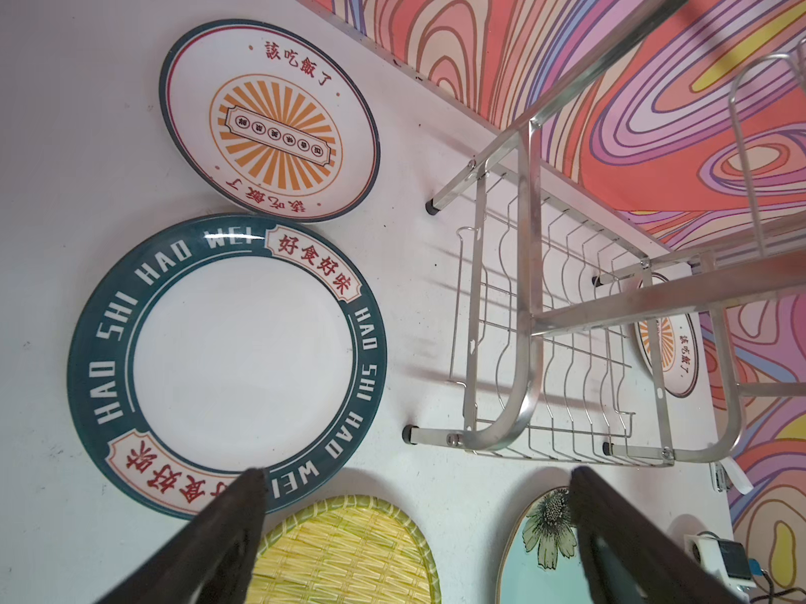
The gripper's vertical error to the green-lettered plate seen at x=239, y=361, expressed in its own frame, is 2.5 inches down.
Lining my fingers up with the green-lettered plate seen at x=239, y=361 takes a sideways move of 5.1 inches to the left.
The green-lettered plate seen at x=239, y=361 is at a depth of 9.9 inches.
